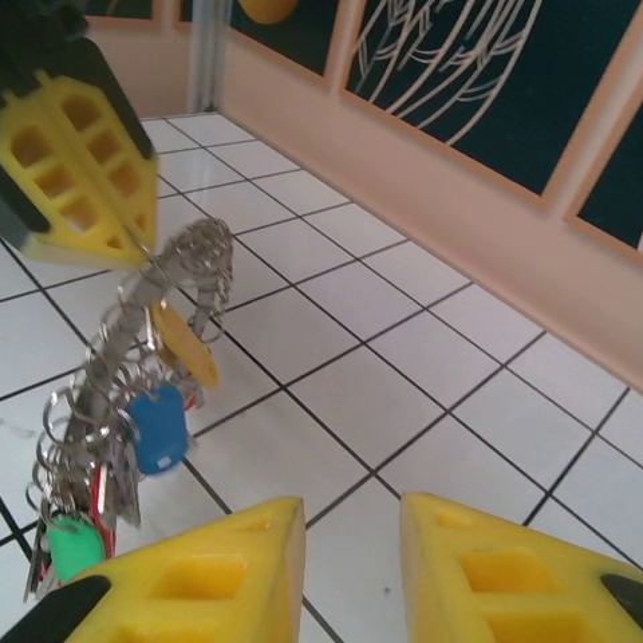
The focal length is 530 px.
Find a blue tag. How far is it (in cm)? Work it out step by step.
Location: (160, 429)
Endpoints: (136, 434), (186, 425)
Size in the image = √((186 - 136)² + (434 - 425)²) = 51 px
True size ≈ 2.0 cm
Distance from the camera = focal length · true size / size in the image = 530 · 2.0 / 51 = 20.8 cm
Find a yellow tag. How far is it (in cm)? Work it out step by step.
Location: (186, 346)
Endpoints: (168, 358), (196, 335)
Size in the image = √((196 - 168)² + (358 - 335)²) = 36 px
True size ≈ 1.4 cm
Distance from the camera = focal length · true size / size in the image = 530 · 1.4 / 36 = 20.6 cm
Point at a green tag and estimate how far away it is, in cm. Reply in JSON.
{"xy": [73, 547], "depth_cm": 19.5}
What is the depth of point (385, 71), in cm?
65.7
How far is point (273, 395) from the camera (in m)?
0.42
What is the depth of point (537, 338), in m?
0.56
